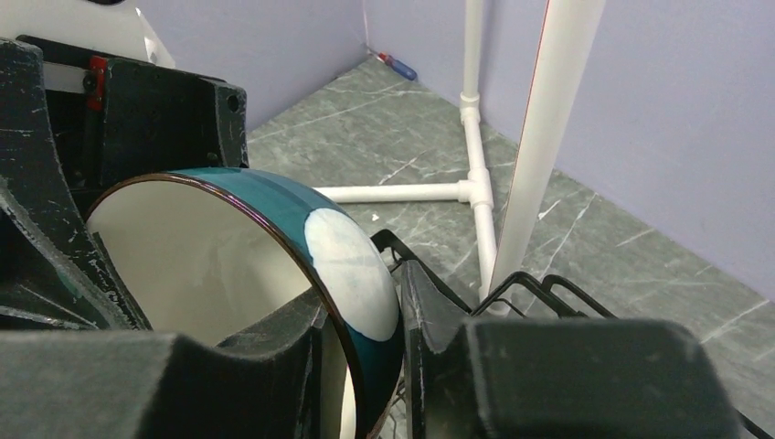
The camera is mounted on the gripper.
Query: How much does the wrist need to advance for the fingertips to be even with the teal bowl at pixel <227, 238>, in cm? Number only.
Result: 0.9
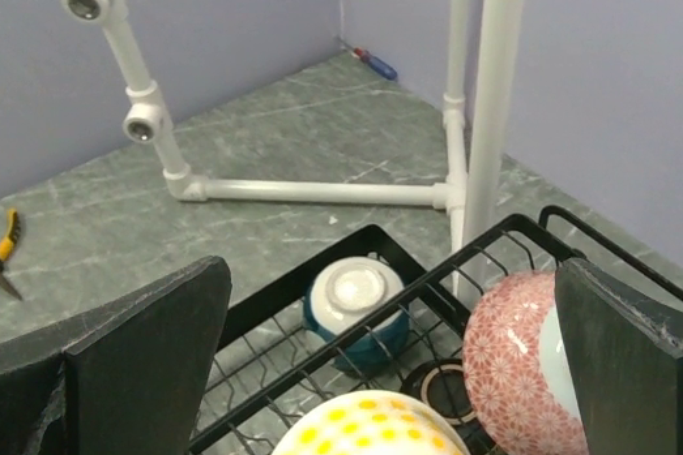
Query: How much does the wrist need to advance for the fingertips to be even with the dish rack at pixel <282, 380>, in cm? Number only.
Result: 4.5
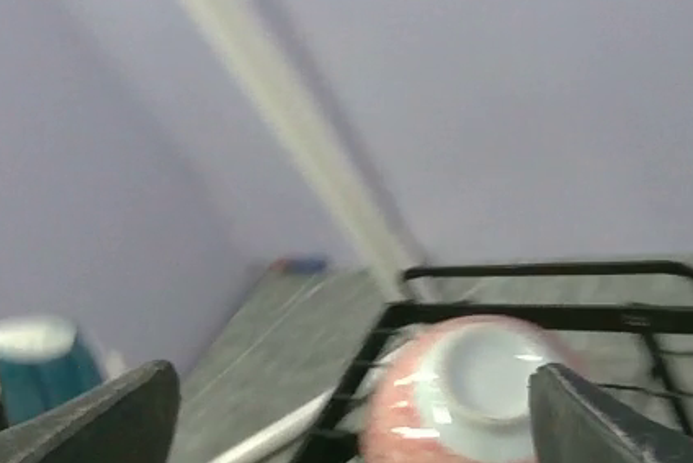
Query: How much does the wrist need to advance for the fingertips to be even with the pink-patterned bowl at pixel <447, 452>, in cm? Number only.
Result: 5.3
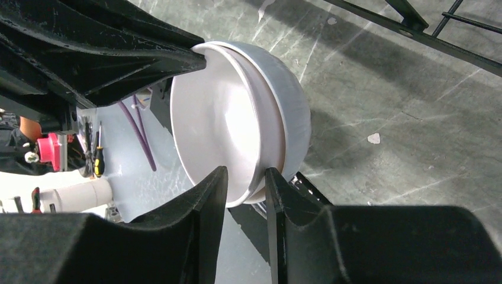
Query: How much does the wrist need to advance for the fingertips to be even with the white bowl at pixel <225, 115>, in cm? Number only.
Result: 7.0
